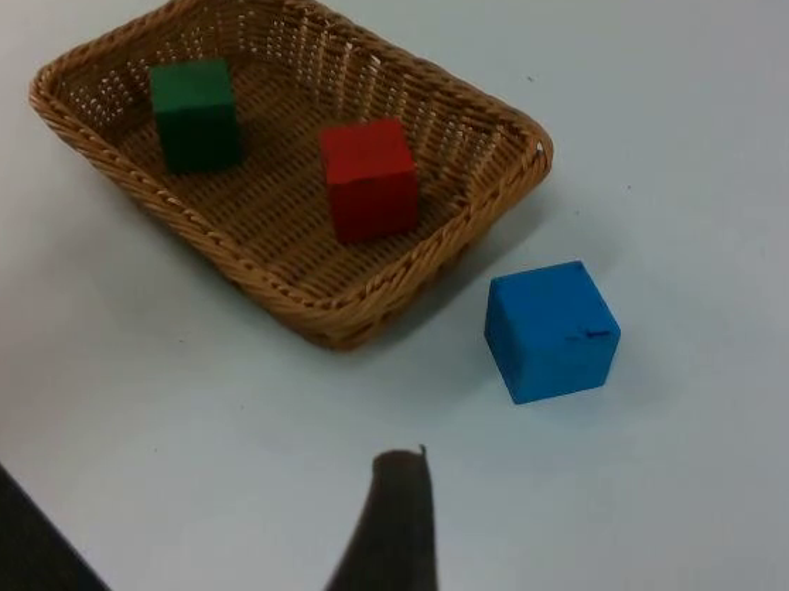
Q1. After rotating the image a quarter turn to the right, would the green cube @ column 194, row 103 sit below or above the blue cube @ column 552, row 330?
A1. above

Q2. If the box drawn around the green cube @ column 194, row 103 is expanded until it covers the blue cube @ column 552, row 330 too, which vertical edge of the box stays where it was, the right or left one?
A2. left

